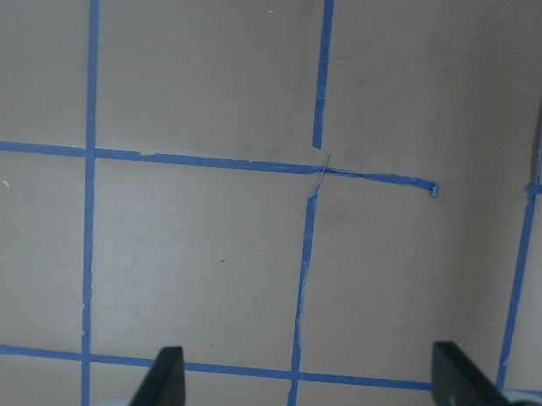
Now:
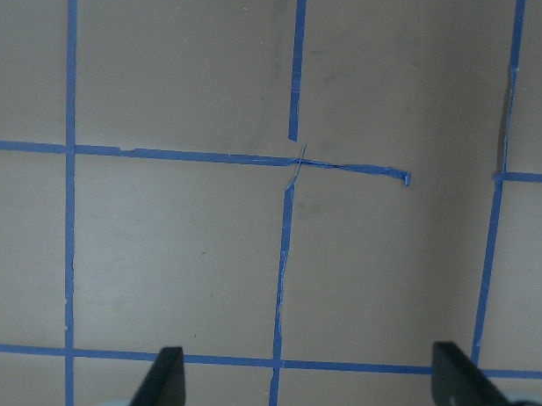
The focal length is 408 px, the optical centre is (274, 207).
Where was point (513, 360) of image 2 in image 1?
[541, 381]
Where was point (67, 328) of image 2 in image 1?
[84, 333]
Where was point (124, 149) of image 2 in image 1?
[144, 154]
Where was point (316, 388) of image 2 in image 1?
[335, 403]
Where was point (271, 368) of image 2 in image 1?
[289, 380]
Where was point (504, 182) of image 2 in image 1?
[537, 195]
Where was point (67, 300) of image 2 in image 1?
[84, 306]
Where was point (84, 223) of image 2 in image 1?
[103, 228]
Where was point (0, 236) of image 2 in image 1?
[19, 239]
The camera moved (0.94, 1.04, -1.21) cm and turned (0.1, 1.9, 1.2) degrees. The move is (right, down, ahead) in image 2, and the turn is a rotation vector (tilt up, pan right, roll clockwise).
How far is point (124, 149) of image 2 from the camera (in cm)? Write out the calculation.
In image 1: (144, 154)
Lens distortion: small
With the camera's turn undone = (144, 154) rotated by (-0.1, -1.9, -1.2) degrees = (128, 157)
Disparity in y = 157 - 149 = 8 px, too small to triangulate
Estimated depth ≈ 45.1 cm
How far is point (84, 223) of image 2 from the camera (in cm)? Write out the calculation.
In image 1: (103, 228)
Lens distortion: small
With the camera's turn undone = (103, 228) rotated by (-0.1, -1.9, -1.2) degrees = (87, 233)
Disparity in y = 233 - 223 = 10 px
Pixels from centre = 233 - 207 = 26 px
Depth = (focal length * move down - pixels from centre * move ahead) / disparity = (408 * 1.04 - 26 * (-1.21)) / 10 = (424.32 - (-31.46)) / 10 = 455.78 / 10 = 45.6 cm
